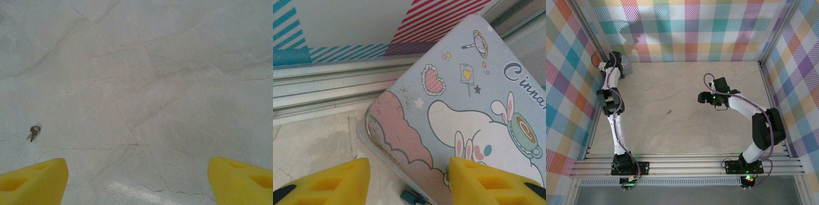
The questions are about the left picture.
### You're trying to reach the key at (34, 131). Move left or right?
left

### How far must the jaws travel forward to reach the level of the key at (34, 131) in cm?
15

